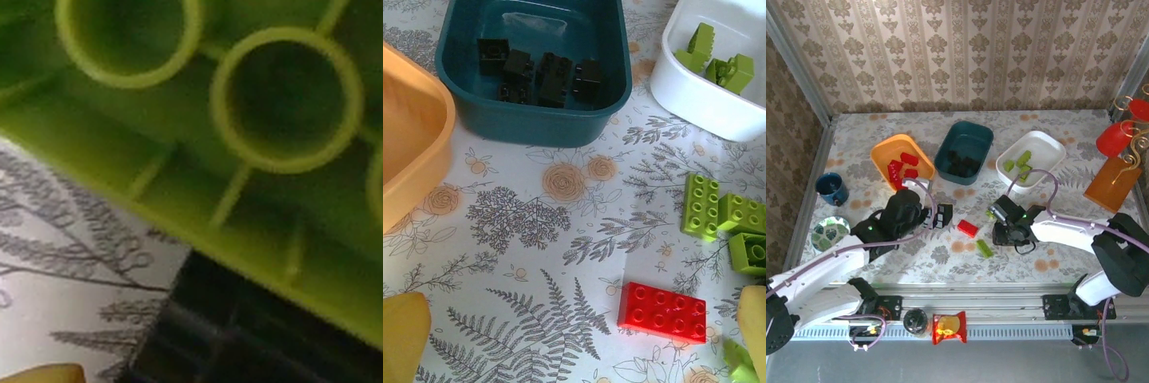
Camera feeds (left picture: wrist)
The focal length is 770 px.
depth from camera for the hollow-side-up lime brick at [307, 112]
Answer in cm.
7.7

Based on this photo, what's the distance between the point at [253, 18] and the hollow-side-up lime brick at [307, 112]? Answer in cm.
1.1

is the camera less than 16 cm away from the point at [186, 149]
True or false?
True.

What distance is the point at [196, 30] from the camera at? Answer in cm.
6.6

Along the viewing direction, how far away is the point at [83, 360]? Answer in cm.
10.4

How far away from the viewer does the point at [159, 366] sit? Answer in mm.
74

